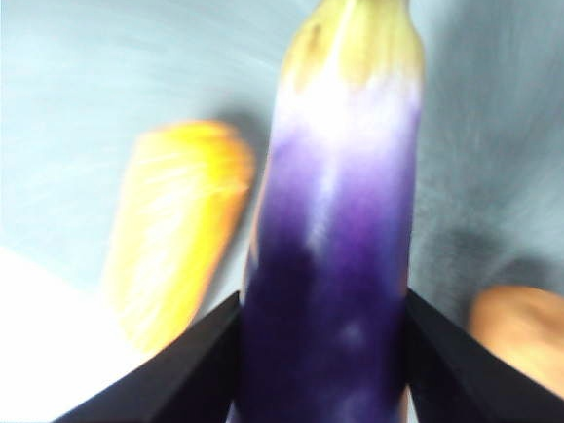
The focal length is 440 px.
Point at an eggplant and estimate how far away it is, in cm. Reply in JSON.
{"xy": [325, 275], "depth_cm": 9.7}
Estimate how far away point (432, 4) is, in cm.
18.7
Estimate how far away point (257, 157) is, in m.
0.220
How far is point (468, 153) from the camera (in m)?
0.196
